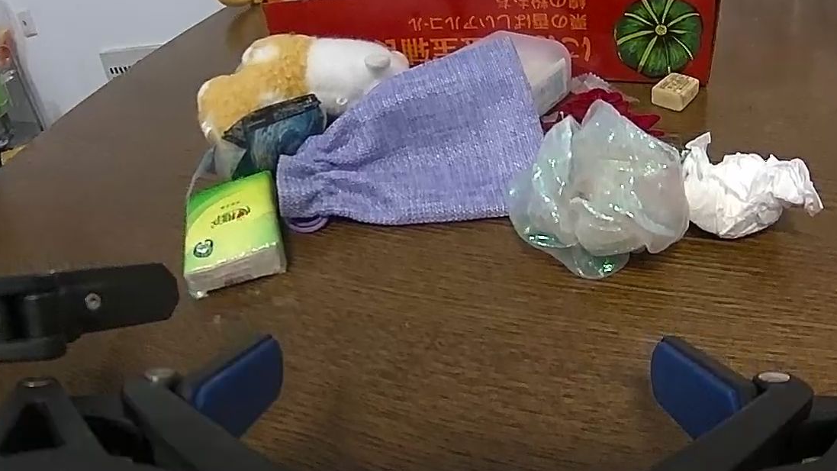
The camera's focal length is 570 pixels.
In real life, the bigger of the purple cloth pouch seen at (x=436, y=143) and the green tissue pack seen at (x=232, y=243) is the purple cloth pouch.
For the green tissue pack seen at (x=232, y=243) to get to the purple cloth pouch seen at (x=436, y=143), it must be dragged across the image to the right.
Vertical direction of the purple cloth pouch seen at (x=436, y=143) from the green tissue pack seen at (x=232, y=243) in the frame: up
